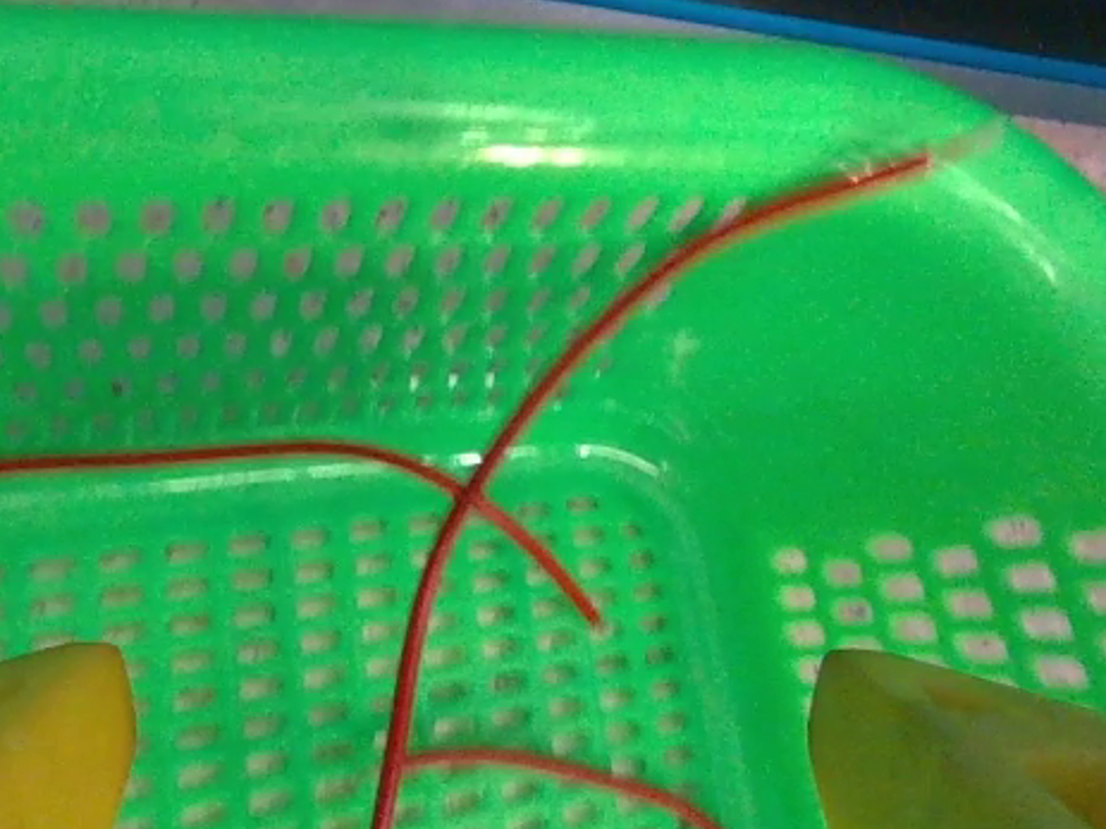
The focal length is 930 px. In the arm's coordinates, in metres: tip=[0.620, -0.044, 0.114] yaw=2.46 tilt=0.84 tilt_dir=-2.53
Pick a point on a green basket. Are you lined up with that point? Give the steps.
Green basket: at (412, 51)
Spot straight below the gripper: (333, 686)
Gap right in the image ≈ -0.009 m (measured in the arm's xy plane; from this camera angle, the point appears right of the landing spot)
Gap up in the image ≈ 0.071 m
Image right, in the arm's axes = (cos(yaw), sin(yaw)) = (cos(2.46), sin(2.46)) = (-0.777, 0.630)
Image up, in the arm's axes = (-sin(yaw), cos(yaw)) = (-0.630, -0.777)
Move = gap right · image right + gap up · image up = -0.009 · (-0.777, 0.630) + 0.071 · (-0.630, -0.777) = (-0.038, -0.061) m
Goal = tip + move = (0.620, -0.044) + (-0.038, -0.061) = (0.582, -0.105) m
Length of the move = √((-0.038)² + (-0.061)²) = 0.072 m
Lined up (within 0.02 m)? 0.072 ≥ 0.02, so no
